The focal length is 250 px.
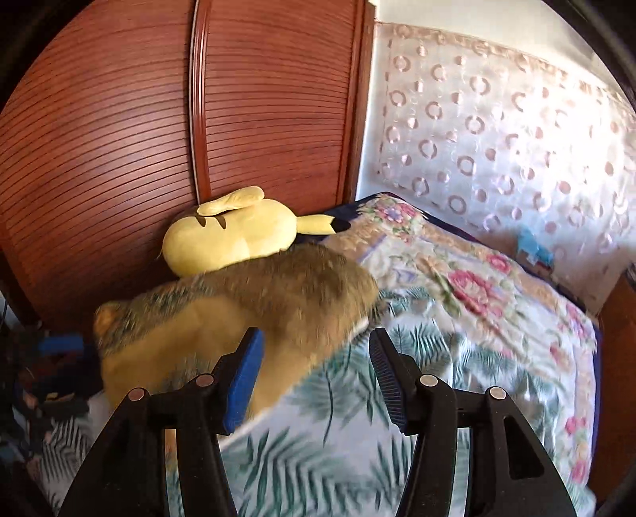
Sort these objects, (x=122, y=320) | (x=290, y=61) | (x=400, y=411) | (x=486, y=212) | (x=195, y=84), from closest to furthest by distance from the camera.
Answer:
(x=400, y=411), (x=122, y=320), (x=195, y=84), (x=290, y=61), (x=486, y=212)

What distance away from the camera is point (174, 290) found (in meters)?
0.288

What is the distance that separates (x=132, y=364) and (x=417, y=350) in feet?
1.918

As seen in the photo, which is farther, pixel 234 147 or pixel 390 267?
pixel 390 267

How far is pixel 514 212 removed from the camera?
4.076ft

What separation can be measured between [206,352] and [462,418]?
0.248 metres

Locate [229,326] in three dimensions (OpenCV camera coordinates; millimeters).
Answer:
(-100, 65, 269)

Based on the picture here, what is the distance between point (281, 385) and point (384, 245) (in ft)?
2.697

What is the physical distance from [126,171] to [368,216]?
3.199 feet

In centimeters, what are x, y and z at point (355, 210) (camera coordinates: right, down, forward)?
(18.5, -28.3, 113.3)

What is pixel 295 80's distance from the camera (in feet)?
2.163

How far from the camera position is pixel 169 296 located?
10.94 inches

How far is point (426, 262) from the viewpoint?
2.986ft

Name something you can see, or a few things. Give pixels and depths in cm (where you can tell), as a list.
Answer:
- circle-patterned curtain (497,119): 103.9 cm
- yellow plush toy (235,235): 63.1 cm
- floral quilt (457,278): 85.2 cm
- ribbed wooden panel (119,139)
- cloth (258,302): 29.7 cm

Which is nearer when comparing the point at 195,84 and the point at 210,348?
the point at 210,348

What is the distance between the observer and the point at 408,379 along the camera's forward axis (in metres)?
0.077

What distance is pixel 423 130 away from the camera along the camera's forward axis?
1462mm

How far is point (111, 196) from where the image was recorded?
449 mm
